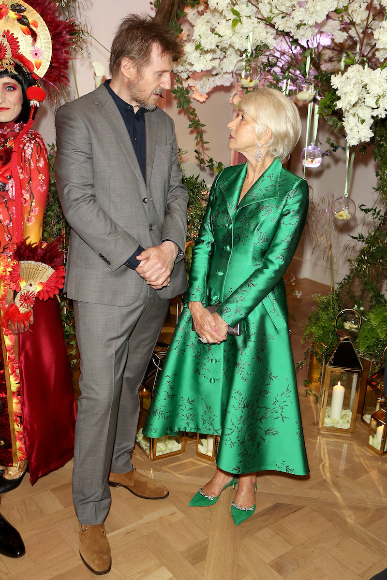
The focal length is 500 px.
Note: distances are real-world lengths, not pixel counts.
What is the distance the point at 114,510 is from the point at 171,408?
530 mm

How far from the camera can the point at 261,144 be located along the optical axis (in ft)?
6.16

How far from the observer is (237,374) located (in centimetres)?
192

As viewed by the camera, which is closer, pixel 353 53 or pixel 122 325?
pixel 122 325

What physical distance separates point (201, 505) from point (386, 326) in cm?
144

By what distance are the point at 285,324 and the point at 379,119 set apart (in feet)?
4.71

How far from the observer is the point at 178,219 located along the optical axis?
1.97 m

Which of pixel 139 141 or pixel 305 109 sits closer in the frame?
pixel 139 141

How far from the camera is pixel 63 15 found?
94.6 inches

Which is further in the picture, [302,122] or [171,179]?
[302,122]

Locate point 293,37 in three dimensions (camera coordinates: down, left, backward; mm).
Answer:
(-1198, -476, -2359)

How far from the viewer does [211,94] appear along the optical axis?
3408 mm

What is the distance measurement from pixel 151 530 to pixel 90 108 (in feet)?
5.40

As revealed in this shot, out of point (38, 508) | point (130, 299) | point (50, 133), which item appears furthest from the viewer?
point (50, 133)

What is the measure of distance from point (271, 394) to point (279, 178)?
0.83m

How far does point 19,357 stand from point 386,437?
191 centimetres

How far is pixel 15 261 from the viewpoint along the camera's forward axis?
186 centimetres

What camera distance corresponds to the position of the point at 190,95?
3.29 meters

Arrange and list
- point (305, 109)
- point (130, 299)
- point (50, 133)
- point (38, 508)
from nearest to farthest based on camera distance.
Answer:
point (130, 299) < point (38, 508) < point (50, 133) < point (305, 109)

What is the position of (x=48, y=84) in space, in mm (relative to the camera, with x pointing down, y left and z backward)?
(-929, 658, -2252)

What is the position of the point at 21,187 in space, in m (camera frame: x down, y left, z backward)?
(-0.38, 0.64, -1.85)

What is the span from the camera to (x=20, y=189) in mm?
1848

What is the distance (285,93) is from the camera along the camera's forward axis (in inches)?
100
